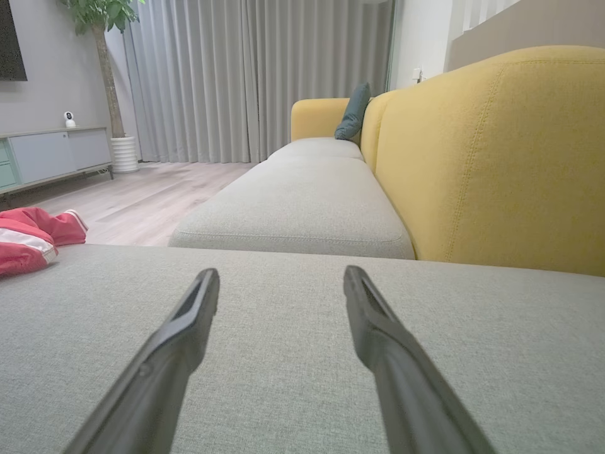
In this picture, how far from the camera is the spot at pixel (146, 53)? Roughly is fine.
Answer:
12 feet
In this picture, how far from the camera is the spot at pixel (306, 121)? Roughly is fine.
Answer:
9 feet
In this picture, how far from the camera is the spot at pixel (493, 325)? Roughly is fine.
Answer:
1 foot
